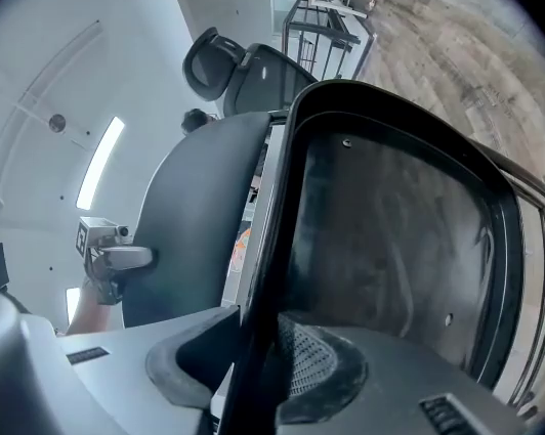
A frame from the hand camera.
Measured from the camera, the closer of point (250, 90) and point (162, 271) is point (162, 271).
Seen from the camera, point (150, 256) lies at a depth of 18 cm.
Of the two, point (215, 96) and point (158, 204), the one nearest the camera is point (158, 204).
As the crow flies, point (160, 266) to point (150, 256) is 2 cm.
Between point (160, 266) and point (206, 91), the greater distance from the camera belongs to point (206, 91).
